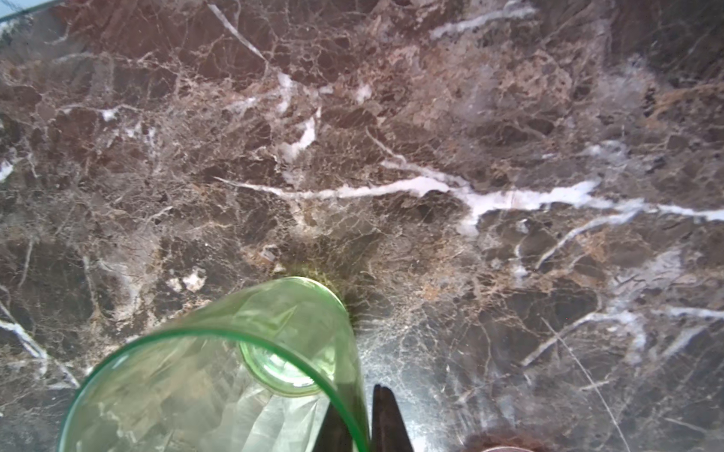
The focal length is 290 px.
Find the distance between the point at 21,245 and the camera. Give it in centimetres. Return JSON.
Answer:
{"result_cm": 20.1}
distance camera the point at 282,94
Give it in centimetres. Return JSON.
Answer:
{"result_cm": 16.2}
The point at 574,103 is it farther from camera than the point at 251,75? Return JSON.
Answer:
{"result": false}
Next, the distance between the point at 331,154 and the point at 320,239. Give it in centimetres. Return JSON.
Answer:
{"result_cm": 4.4}
